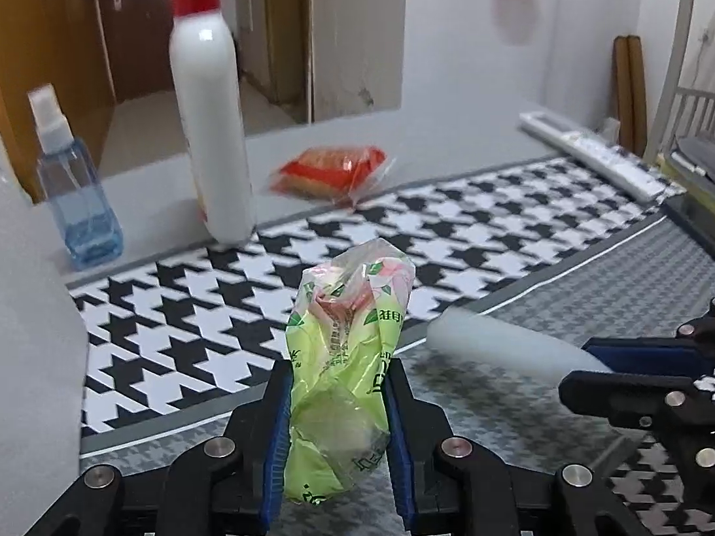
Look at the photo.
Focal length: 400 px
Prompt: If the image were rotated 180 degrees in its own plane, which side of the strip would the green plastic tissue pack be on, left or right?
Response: right

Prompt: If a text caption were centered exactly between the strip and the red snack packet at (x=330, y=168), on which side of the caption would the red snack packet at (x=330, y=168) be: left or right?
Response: left

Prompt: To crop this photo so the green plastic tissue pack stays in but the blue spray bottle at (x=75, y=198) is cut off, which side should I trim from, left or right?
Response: left

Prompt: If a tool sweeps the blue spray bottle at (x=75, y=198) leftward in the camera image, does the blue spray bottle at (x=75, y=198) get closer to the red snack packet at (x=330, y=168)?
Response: no

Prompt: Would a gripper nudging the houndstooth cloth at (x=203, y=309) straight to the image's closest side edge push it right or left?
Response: left

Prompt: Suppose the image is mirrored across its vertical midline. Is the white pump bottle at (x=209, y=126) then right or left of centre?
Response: right

